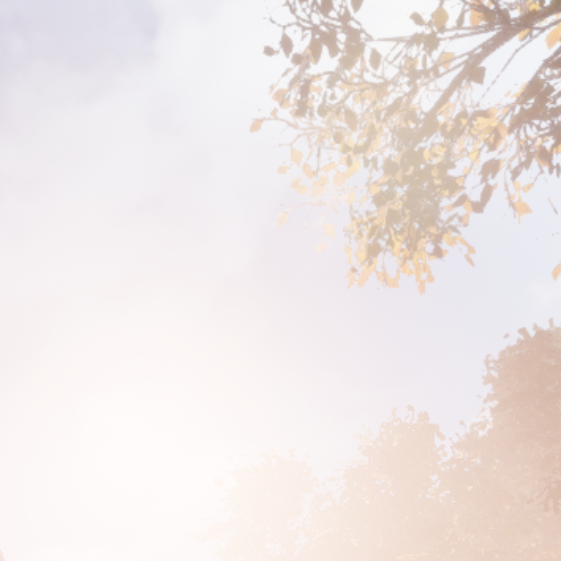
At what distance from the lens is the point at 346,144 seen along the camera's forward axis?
20.4m

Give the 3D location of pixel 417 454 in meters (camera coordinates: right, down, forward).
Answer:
(18.59, 23.34, 68.25)

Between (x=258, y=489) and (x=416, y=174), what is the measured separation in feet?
196

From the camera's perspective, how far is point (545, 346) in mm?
51442

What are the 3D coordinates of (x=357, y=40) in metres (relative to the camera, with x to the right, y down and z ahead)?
(2.66, -8.18, 17.17)

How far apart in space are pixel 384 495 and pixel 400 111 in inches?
2143

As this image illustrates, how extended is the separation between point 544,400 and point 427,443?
2470cm

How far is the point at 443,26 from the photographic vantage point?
17.6m

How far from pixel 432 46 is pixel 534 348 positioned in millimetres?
42698

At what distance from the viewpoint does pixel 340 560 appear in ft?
198

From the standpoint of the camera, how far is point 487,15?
16.5 meters

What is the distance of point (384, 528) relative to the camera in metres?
62.4

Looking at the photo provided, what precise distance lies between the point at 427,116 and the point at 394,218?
5.51 metres

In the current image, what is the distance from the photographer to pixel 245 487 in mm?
69891

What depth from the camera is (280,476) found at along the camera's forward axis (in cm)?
6971

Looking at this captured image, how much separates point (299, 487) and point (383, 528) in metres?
13.7

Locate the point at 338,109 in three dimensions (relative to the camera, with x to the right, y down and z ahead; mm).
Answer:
(2060, -5962, 17600)

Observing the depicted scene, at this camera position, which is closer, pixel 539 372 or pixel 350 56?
pixel 350 56

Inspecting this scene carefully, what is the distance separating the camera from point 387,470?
6618cm
